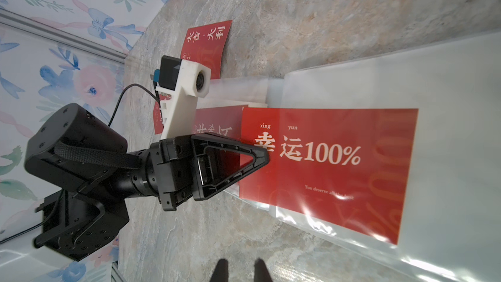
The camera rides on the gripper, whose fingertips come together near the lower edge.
The side offset from the fingertips to the open photo album near [464, 116] works out to 14.3 cm to the right.
The camera sees the open photo album near [464, 116] at a depth of 12.9 cm.
The up/down offset of the open photo album near [464, 116] from the tool axis, in the gripper's own frame, is 5.2 cm up.
